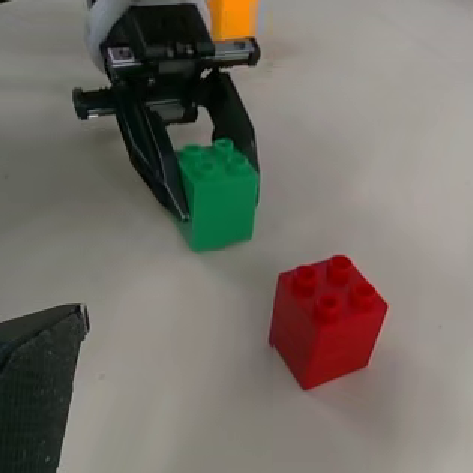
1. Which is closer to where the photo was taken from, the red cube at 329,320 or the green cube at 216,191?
The red cube
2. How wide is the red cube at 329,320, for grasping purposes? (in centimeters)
4.9cm
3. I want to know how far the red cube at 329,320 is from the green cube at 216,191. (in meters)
0.090m
